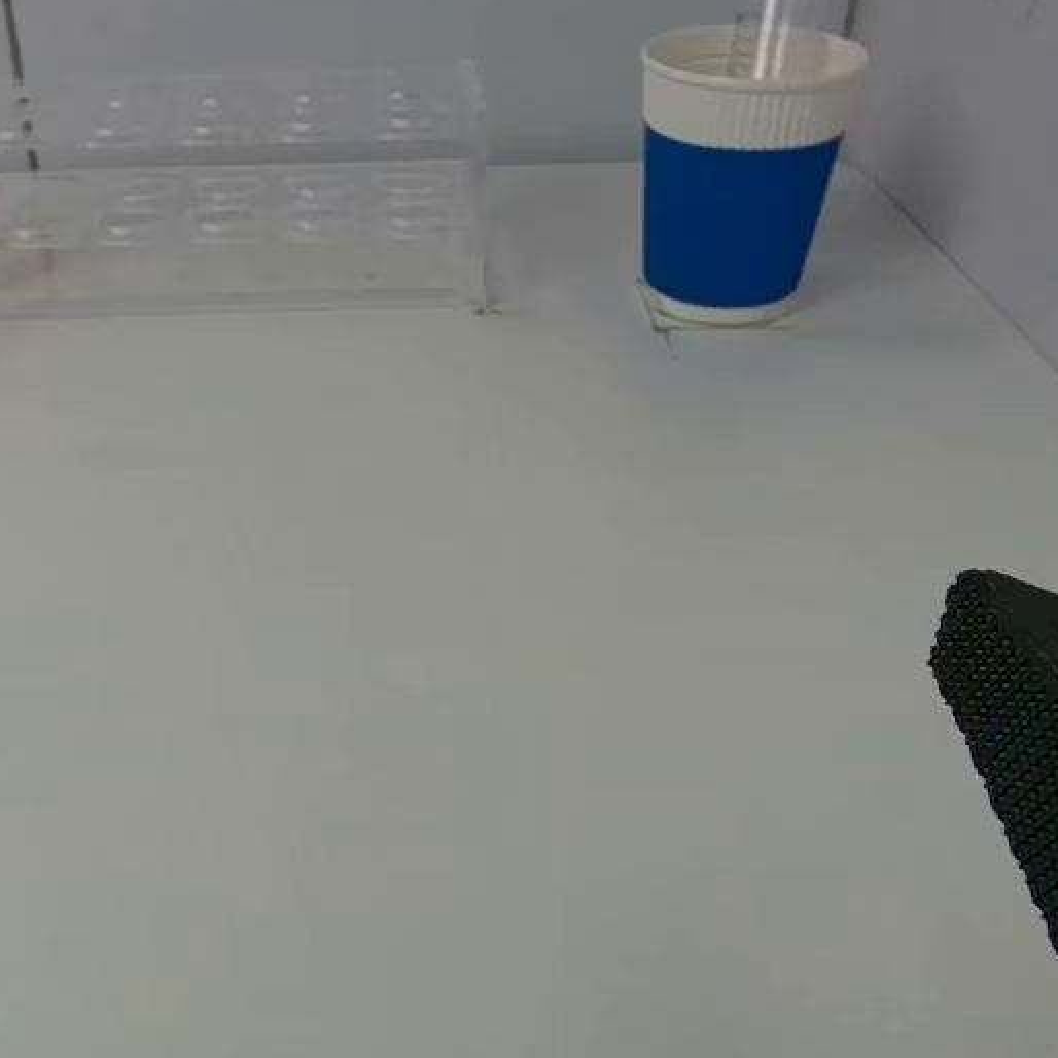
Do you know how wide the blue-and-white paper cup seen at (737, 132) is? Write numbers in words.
six centimetres

